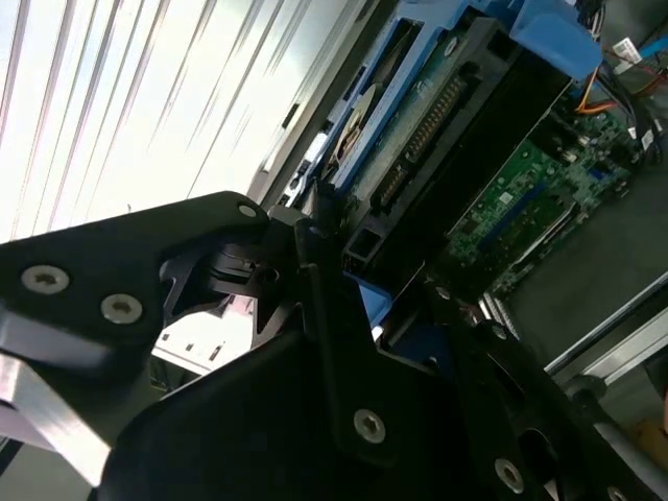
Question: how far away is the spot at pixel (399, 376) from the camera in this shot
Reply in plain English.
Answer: I'd estimate 8.4cm.

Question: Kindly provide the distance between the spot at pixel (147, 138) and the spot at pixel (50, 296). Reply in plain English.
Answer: Around 47.4cm, point to point.

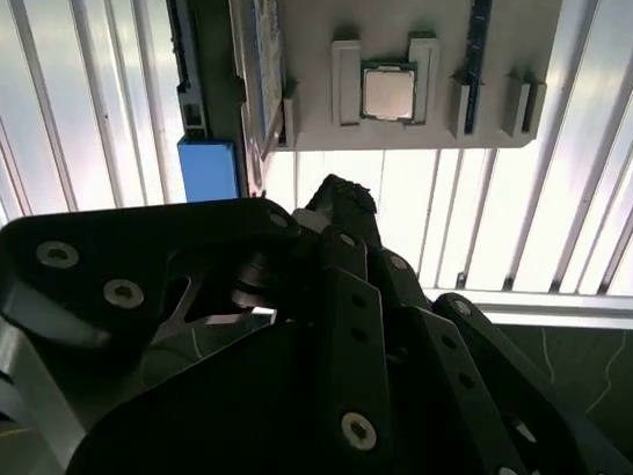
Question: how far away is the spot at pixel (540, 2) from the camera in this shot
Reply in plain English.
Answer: I'd estimate 27.1cm.

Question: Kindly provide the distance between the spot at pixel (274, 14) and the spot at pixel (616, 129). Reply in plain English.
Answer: Around 24.7cm, point to point.

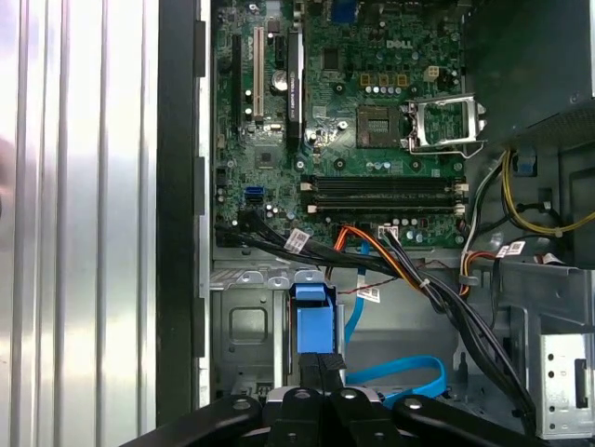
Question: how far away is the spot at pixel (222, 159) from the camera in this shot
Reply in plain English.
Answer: I'd estimate 35.2cm.

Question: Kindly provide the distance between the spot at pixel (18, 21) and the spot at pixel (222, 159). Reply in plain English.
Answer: Around 25.2cm, point to point.

